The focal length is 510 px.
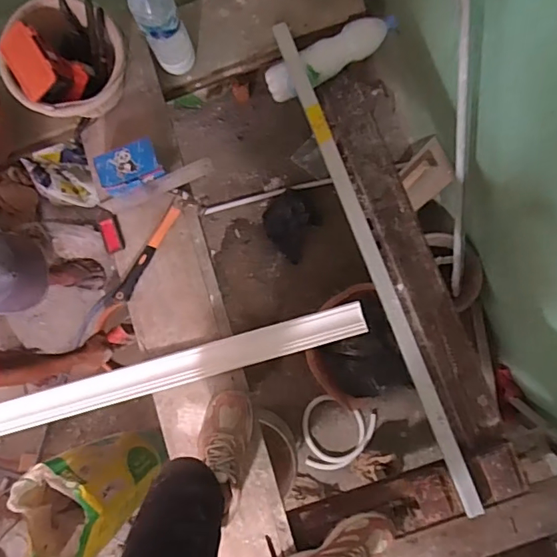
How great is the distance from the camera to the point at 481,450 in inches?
44.56

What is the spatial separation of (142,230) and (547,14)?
92.1 cm

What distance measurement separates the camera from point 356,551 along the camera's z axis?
40.37 inches

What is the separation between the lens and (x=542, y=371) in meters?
1.528

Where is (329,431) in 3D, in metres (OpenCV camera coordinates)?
(0.185, 0.555, 1.835)

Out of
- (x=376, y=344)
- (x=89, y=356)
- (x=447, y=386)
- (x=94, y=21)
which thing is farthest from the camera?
(x=376, y=344)

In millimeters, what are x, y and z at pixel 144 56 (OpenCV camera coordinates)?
(-314, -522, 1188)

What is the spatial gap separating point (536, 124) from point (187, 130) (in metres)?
1.305

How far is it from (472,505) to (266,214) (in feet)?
3.903

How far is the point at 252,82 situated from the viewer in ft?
6.368

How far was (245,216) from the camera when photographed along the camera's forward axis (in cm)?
195.9

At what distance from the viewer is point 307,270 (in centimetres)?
186.6

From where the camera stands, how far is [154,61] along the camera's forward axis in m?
1.193

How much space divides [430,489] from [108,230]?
91.8 centimetres

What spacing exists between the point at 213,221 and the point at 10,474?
120.3cm

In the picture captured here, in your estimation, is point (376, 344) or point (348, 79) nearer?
point (348, 79)

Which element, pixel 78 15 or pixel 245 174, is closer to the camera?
pixel 78 15

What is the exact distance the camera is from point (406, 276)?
3.976 feet

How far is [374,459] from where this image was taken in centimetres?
168.5

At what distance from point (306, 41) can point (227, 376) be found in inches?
32.04

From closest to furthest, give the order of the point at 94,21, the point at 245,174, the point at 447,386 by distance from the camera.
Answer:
the point at 94,21
the point at 447,386
the point at 245,174

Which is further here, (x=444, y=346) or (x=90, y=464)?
(x=90, y=464)

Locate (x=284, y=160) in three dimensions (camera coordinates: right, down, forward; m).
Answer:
(0.022, -0.463, 1.981)
